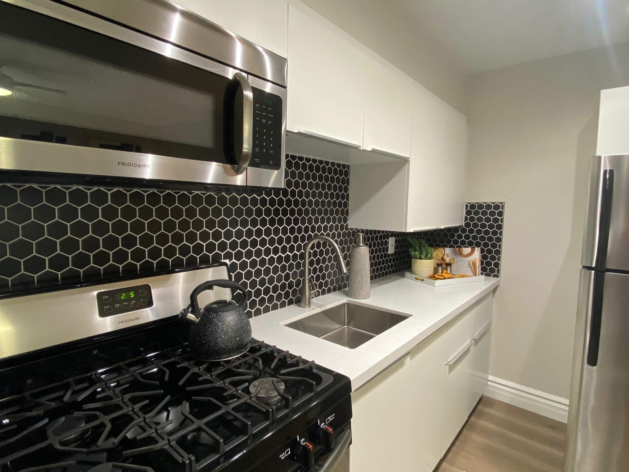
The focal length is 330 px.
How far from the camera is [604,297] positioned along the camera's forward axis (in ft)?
4.62

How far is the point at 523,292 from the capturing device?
2.36m

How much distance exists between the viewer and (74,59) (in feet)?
2.05

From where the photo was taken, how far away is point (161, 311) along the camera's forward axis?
101 centimetres

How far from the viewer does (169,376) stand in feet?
2.92

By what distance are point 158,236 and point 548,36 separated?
2.42 meters

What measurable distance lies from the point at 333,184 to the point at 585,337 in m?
1.37

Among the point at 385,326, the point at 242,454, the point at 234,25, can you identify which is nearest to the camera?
the point at 242,454

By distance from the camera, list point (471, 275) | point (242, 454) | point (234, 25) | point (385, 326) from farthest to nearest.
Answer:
1. point (471, 275)
2. point (385, 326)
3. point (234, 25)
4. point (242, 454)

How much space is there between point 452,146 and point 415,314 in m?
1.26

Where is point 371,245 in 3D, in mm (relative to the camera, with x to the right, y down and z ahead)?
(362, 61, 2096)

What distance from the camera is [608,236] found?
1383 mm

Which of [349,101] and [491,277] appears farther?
[491,277]

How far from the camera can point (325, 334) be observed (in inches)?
61.8

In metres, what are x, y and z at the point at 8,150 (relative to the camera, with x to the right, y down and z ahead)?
(-0.51, -0.14, 0.56)

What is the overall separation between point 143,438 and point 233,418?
17cm

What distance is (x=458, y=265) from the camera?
234 cm

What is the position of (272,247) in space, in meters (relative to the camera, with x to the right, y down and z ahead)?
(-0.19, 0.05, 1.47)

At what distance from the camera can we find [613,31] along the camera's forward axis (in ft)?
6.18

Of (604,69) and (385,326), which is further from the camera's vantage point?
(604,69)

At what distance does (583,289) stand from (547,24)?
148cm

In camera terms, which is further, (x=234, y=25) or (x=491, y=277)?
(x=491, y=277)

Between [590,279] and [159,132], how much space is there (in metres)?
1.77
